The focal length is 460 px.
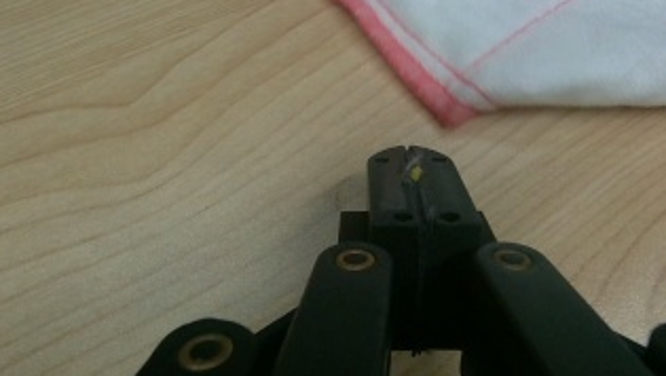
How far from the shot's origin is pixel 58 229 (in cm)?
11.7

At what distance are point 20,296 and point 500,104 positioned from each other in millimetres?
127

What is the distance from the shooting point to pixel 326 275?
0.07 m

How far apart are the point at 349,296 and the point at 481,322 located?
21 mm

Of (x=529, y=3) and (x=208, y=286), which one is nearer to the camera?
(x=208, y=286)

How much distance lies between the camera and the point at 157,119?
0.13m

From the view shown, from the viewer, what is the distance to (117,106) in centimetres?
13.0

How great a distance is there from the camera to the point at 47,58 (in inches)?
5.49

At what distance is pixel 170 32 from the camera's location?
140 millimetres

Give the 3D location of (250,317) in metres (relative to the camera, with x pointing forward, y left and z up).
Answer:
(0.104, 0.018, -0.029)

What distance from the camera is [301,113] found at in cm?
12.5

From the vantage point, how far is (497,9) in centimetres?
13.4

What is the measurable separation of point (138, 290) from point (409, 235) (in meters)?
0.07

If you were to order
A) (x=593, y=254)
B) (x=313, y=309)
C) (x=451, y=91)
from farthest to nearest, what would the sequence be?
(x=451, y=91)
(x=593, y=254)
(x=313, y=309)

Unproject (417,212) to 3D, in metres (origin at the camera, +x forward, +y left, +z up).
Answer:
(0.080, -0.015, -0.004)

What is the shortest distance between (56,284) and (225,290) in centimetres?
4.0

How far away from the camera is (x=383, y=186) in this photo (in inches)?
3.38

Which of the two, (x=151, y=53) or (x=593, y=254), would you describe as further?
(x=151, y=53)

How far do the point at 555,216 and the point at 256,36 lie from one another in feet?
0.32

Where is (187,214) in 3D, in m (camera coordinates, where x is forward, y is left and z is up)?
(0.115, 0.036, -0.006)

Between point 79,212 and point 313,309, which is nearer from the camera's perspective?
point 313,309

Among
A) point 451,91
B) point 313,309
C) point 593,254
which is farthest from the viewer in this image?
point 451,91

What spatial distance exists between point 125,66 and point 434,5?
0.307 ft
